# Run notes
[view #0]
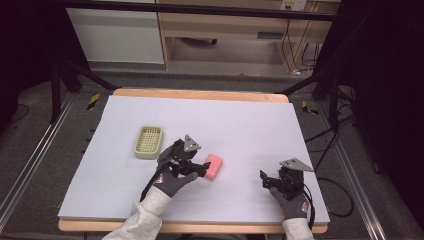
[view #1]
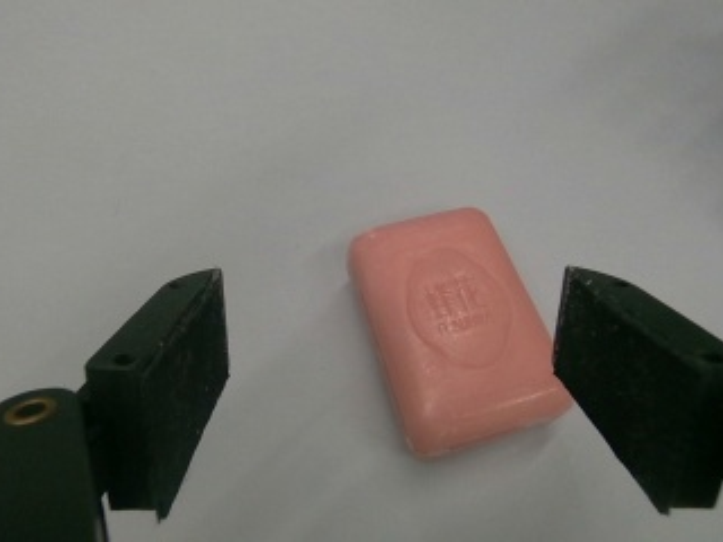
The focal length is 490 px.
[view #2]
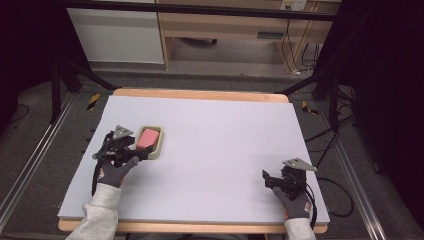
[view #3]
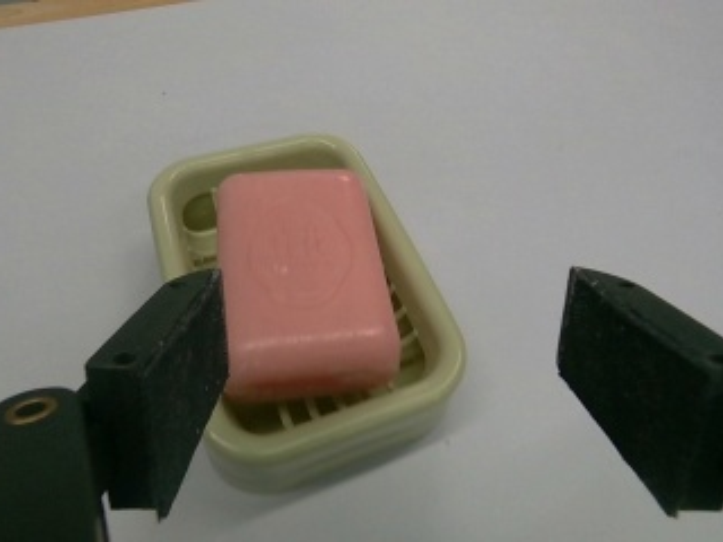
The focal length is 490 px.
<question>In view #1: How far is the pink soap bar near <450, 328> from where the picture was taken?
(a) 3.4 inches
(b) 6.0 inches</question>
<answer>(b)</answer>
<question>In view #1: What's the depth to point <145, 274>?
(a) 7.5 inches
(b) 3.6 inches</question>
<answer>(a)</answer>
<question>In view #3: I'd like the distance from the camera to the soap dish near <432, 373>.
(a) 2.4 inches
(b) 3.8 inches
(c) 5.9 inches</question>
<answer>(c)</answer>
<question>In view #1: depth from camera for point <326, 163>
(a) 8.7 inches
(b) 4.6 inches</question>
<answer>(a)</answer>
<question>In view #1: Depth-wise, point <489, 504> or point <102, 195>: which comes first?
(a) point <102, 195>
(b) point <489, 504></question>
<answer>(b)</answer>
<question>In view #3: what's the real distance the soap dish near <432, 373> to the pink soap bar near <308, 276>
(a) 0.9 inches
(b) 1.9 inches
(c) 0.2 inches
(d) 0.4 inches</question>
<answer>(b)</answer>
